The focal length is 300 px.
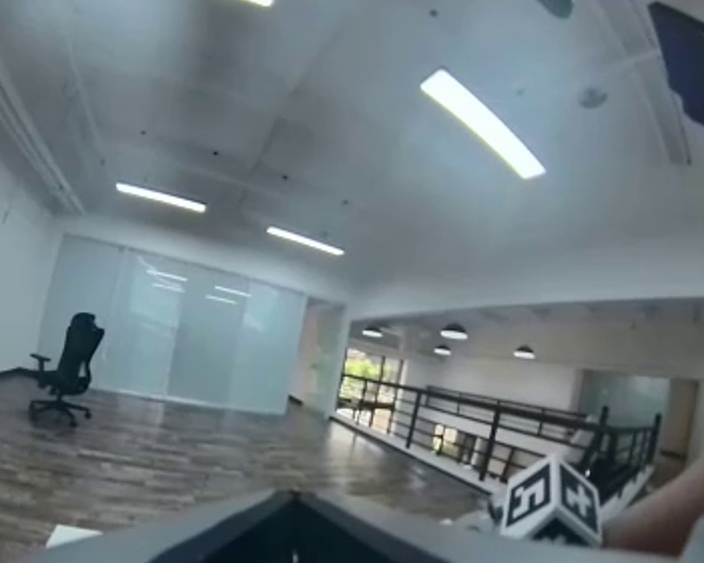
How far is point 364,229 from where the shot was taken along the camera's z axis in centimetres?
511.9

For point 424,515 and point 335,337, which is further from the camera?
point 335,337

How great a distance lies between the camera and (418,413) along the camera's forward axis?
4.349 metres

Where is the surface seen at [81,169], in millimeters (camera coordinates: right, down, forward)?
(-3717, -1860, 3321)

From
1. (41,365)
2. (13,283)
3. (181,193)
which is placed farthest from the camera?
(181,193)

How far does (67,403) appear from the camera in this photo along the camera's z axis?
1968mm

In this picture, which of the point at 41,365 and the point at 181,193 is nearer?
the point at 41,365

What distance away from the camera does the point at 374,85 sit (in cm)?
274.2

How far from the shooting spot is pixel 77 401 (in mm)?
2383

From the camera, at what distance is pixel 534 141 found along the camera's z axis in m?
2.732

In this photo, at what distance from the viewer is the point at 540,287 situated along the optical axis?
3272mm

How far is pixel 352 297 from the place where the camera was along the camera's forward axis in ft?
18.517

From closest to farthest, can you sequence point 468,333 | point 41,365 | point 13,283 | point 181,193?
point 41,365
point 13,283
point 181,193
point 468,333

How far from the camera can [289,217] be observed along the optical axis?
500.6 centimetres

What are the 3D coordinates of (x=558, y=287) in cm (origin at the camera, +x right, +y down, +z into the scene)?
(221.9, -1.7, 311.4)

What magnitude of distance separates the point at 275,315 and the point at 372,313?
1605 millimetres

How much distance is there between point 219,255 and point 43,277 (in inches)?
105.74

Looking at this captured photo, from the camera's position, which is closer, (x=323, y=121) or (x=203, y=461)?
(x=203, y=461)

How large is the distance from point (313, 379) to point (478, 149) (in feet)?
13.929

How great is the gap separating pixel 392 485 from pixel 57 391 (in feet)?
11.313

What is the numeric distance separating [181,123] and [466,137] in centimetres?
309.3

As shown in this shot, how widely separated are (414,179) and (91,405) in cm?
475.7

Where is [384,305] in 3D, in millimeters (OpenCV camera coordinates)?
(522, 380, 4983)
